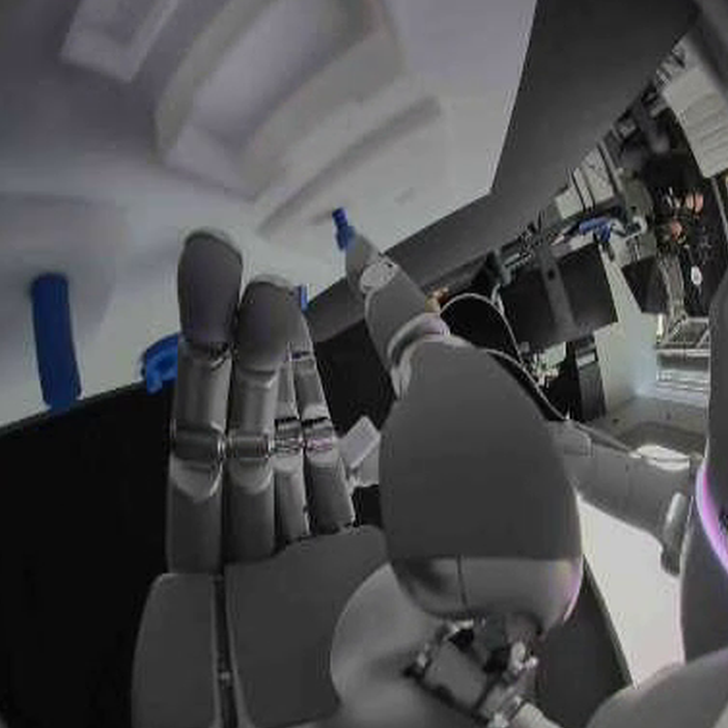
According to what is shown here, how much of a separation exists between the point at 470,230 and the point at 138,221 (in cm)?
37.4

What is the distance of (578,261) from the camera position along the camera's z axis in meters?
0.86

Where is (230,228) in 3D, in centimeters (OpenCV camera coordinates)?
(-6.9, -5.8, 12.0)

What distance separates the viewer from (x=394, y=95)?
0.09 metres

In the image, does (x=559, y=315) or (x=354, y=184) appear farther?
(x=559, y=315)

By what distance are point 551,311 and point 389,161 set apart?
3.847ft

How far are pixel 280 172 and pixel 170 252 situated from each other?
0.211 ft

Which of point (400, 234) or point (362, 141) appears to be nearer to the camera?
point (362, 141)

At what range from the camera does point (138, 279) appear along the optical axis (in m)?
0.10

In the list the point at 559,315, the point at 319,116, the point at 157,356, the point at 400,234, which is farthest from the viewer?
the point at 559,315

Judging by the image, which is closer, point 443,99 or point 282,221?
point 443,99

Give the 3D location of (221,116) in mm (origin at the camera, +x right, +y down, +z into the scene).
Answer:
(-46, -66, 64)

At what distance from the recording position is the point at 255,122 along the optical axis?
0.07 meters

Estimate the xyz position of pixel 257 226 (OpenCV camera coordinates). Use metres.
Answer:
(-0.059, -0.062, 0.131)

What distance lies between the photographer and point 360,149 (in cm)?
11.0

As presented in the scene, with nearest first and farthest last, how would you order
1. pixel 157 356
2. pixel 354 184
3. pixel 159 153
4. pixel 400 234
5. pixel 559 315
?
pixel 159 153 → pixel 354 184 → pixel 157 356 → pixel 400 234 → pixel 559 315

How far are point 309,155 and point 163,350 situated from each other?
180mm

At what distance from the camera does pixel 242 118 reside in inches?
2.70

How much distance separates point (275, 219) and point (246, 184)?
3.5 centimetres

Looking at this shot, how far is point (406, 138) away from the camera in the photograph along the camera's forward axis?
0.368 ft

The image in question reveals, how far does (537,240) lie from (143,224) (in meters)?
1.24

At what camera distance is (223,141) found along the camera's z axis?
2.86 inches

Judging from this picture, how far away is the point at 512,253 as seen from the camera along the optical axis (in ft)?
3.19
